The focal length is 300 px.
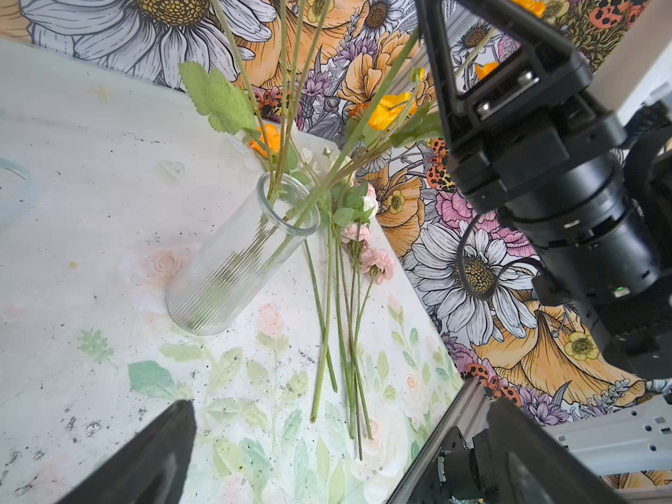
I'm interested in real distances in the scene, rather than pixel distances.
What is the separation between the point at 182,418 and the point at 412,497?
49.7cm

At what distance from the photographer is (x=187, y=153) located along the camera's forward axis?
49.7 centimetres

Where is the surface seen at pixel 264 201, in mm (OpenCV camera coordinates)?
(-60, -40, 257)

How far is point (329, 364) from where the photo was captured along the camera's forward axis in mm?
473

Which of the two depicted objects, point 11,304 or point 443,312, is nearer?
point 11,304

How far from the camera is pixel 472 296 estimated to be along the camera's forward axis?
772mm

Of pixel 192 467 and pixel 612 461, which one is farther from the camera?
pixel 612 461

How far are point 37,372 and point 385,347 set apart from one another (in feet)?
1.583

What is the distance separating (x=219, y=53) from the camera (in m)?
0.560

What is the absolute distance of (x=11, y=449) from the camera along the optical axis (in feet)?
0.774

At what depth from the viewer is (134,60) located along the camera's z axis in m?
0.505

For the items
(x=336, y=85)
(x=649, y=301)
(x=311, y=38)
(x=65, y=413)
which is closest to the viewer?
(x=649, y=301)

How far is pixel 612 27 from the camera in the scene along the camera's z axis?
0.568 m

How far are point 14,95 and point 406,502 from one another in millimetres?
708

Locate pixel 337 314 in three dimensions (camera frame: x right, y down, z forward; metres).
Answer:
(0.003, 0.104, 0.541)

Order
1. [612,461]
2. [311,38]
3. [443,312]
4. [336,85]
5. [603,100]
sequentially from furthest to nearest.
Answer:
[443,312], [336,85], [311,38], [612,461], [603,100]

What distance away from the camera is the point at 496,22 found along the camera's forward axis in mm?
136

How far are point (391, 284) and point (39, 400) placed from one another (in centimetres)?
59.1

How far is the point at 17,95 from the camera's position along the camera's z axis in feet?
1.197

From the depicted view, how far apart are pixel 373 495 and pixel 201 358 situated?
0.951 feet

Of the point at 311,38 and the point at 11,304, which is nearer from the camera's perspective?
the point at 11,304

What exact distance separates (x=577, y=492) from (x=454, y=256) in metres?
0.781

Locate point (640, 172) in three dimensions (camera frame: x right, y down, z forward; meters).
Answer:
(0.175, -0.043, 0.168)
